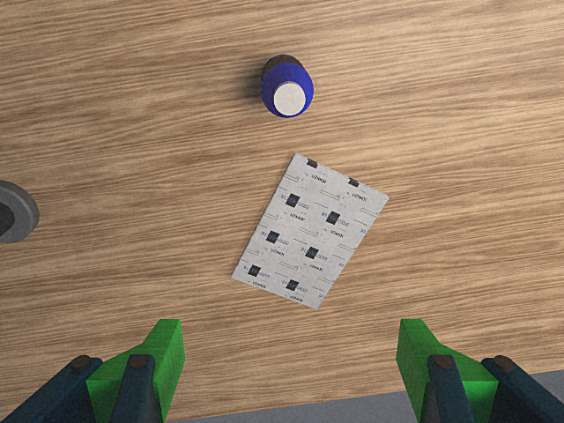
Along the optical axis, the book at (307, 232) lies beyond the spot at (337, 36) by 10.8 cm.
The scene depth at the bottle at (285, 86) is 38.4 cm.
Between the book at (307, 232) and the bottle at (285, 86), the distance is 26.6 cm.
